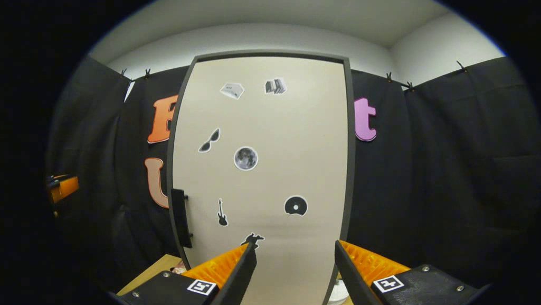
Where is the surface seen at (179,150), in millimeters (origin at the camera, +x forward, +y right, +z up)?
(335, -204, 8)

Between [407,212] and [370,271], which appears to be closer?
[370,271]

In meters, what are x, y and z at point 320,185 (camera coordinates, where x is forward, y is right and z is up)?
(0.312, 0.098, -0.074)

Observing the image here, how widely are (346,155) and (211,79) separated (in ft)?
1.18

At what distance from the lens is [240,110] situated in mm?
335

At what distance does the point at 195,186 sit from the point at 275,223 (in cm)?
19.1

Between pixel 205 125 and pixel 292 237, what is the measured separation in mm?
324

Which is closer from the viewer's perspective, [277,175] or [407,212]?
[277,175]

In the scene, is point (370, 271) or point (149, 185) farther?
point (149, 185)

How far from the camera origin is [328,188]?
311mm

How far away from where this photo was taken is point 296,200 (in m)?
0.31

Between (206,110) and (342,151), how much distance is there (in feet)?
1.00

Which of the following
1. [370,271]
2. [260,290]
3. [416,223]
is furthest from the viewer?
[416,223]

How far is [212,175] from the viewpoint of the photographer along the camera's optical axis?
1.077 ft

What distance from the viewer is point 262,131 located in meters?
0.33

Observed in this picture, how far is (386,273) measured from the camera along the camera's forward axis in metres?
0.06

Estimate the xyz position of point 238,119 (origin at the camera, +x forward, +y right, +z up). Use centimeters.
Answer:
(33.4, -6.6, 7.7)

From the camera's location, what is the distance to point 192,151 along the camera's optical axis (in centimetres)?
33.4

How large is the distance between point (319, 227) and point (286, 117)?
265mm

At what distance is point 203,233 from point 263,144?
26.4cm

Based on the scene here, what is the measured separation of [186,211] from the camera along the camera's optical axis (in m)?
0.33

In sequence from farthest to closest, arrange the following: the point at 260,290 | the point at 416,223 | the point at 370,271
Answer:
the point at 416,223
the point at 260,290
the point at 370,271

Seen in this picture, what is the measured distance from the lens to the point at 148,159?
74.6 centimetres
